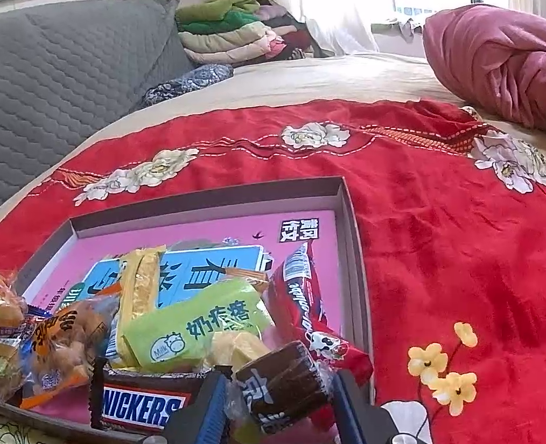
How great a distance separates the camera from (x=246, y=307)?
166 mm

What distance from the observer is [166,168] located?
454 millimetres

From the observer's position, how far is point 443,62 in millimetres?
601

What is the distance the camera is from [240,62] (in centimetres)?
169.8

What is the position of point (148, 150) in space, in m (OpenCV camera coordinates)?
(-0.216, -0.134, 0.548)

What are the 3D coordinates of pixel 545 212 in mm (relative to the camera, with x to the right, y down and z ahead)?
(274, -28, 253)

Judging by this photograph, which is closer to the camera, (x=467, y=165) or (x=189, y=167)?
(x=467, y=165)

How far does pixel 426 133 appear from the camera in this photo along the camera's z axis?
1.315ft

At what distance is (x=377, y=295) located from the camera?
190mm

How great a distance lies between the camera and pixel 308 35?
7.283ft

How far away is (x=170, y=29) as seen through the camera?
148.8 centimetres

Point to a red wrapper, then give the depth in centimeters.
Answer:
(305, 295), 16.5 centimeters

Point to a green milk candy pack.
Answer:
[200,333]

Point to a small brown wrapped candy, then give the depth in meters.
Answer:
[284,387], 0.100 meters

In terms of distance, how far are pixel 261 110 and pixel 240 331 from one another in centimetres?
53.2

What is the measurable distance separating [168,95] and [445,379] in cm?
126.8

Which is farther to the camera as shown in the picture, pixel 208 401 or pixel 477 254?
pixel 477 254

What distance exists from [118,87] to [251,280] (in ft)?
3.999

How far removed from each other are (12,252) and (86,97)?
2.703 ft

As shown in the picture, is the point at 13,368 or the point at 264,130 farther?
the point at 264,130

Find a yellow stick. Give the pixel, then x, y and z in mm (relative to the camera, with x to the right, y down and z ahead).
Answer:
(141, 284), at (-83, 37, 194)
